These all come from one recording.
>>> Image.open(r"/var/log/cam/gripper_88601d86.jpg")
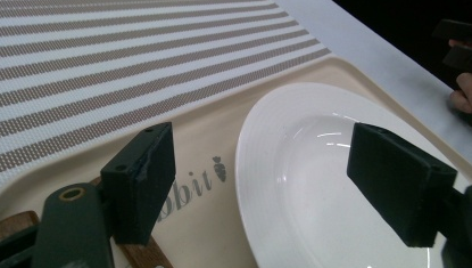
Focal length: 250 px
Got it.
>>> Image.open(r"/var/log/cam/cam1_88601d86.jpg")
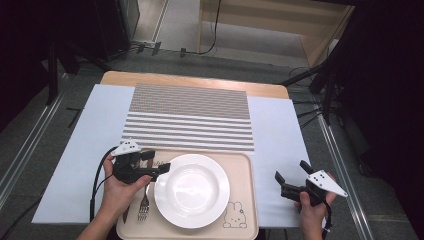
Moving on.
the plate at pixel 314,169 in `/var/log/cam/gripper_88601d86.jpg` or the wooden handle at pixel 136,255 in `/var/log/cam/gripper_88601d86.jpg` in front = the wooden handle
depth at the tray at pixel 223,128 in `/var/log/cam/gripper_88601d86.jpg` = 201 mm
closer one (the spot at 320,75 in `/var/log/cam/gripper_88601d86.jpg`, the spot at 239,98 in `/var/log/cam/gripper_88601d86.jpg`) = the spot at 239,98 in `/var/log/cam/gripper_88601d86.jpg`
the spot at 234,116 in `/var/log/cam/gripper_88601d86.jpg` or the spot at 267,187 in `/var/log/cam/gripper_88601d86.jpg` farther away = the spot at 234,116 in `/var/log/cam/gripper_88601d86.jpg`
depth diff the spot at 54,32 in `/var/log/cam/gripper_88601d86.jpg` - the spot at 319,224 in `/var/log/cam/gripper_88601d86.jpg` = 28 mm
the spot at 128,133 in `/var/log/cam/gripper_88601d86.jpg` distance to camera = 159 mm
